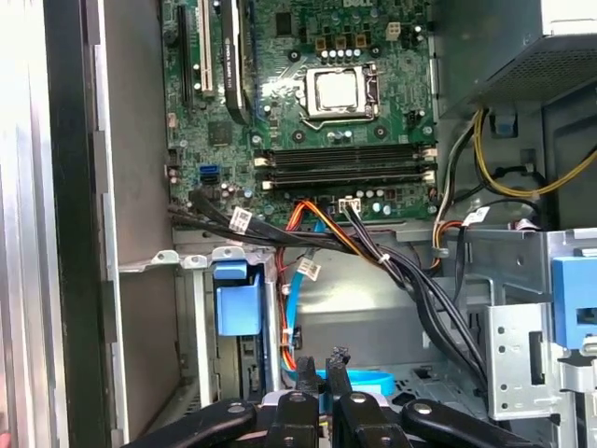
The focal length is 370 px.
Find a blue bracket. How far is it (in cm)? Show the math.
Position in the image: (573, 273)
Endpoints: (574, 257), (574, 348)
Span in the image = 348 - 257 = 91 px
Physical span ≈ 4.6 cm
Distance = focal length × physical span / span in the image = 370 × 4.6 / 91 = 18.7 cm
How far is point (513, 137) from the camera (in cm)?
34.8
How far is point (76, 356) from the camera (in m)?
0.180
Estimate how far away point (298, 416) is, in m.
0.104
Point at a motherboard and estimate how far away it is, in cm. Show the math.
Position in the image: (299, 98)
Endpoints: (167, 112), (432, 112)
Span in the image = 432 - 167 = 265 px
Physical span ≈ 24.4 cm
Distance = focal length × physical span / span in the image = 370 × 24.4 / 265 = 34.1 cm
